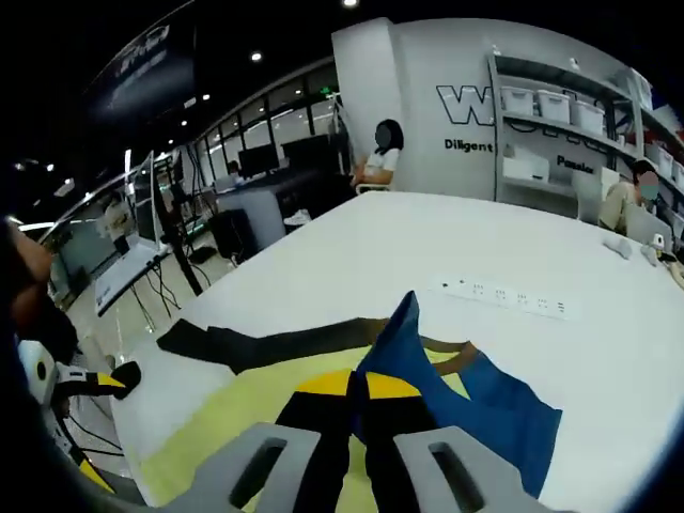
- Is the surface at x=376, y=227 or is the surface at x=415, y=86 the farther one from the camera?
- The surface at x=415, y=86.
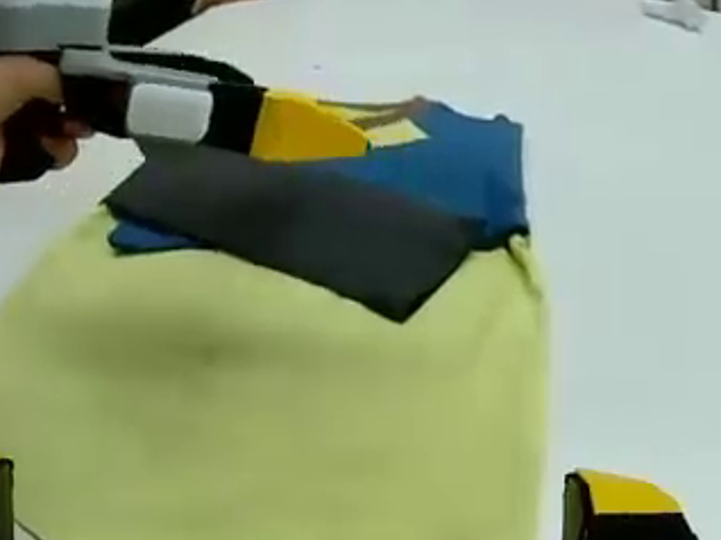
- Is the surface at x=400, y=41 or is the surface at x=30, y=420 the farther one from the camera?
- The surface at x=400, y=41.
